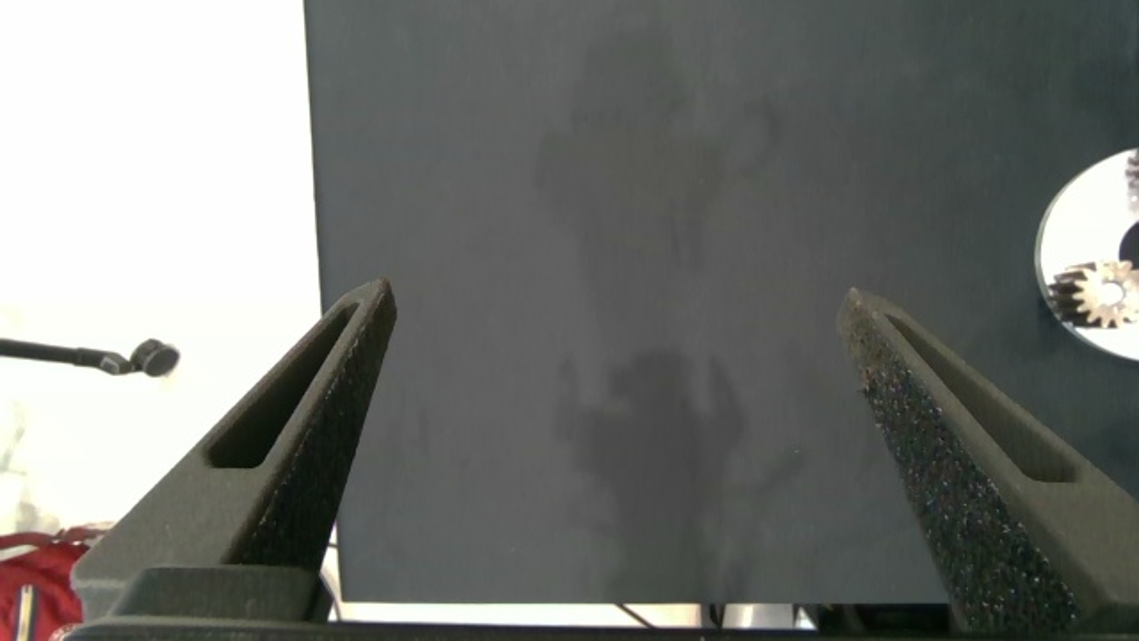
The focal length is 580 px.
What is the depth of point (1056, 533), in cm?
6.9
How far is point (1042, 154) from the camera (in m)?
0.381
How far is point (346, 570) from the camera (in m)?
0.449
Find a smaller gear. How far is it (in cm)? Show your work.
Location: (1093, 300)
Edge pixels: (1092, 262), (1096, 324)
Span in the image = sqrt((1096 - 1092)**2 + (324 - 262)**2) = 62 px
Real span ~ 3.9 cm
Distance from the camera = focal length * real span / span in the image = 580 * 3.9 / 62 = 36.5 cm
